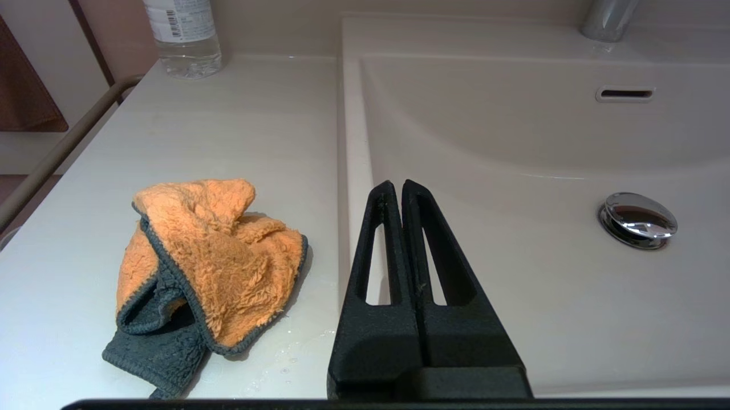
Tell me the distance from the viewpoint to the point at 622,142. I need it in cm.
36.8 cm
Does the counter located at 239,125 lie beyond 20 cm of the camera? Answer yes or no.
Yes
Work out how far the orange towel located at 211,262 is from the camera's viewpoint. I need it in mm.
176 mm
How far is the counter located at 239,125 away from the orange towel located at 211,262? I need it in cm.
22.6 cm
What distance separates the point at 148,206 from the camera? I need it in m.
0.180 m
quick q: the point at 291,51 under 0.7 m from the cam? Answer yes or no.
Yes
